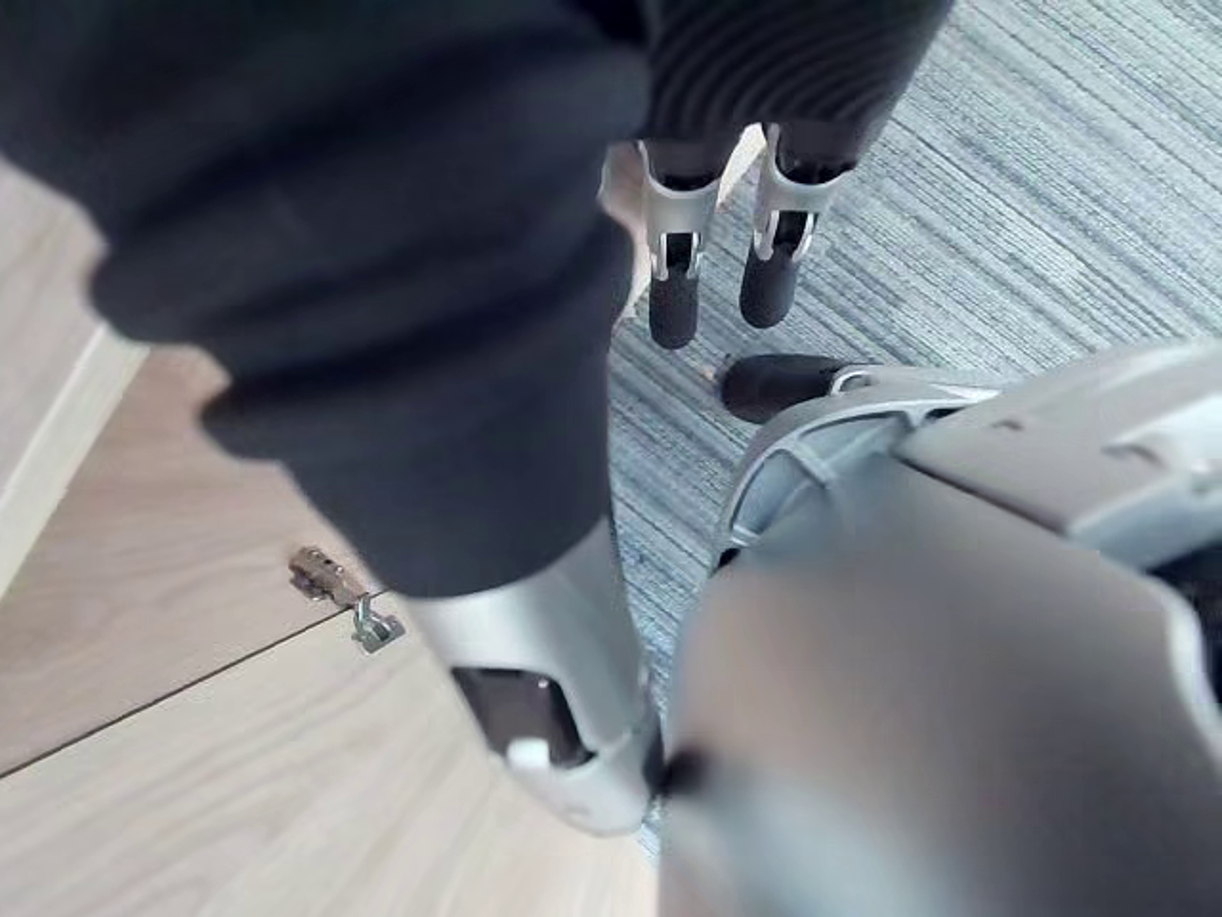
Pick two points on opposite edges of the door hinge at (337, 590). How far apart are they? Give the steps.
Physical size ≈ 10.5 cm
Edge pixels: (296, 551), (392, 641)
Size in the image = √((392 − 296)² + (641 − 551)²) = 132 px
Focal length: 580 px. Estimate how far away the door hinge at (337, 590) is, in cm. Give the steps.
Distance = focal length × physical size / size in the image = 580 × 10.5 / 132 = 46.1 cm
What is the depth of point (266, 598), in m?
0.404
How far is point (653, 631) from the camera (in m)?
0.609
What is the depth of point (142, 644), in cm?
30.9
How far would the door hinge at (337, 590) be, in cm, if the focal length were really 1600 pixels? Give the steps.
Distance = focal length × physical size / size in the image = 1600 × 10.5 / 132 = 127.3 cm
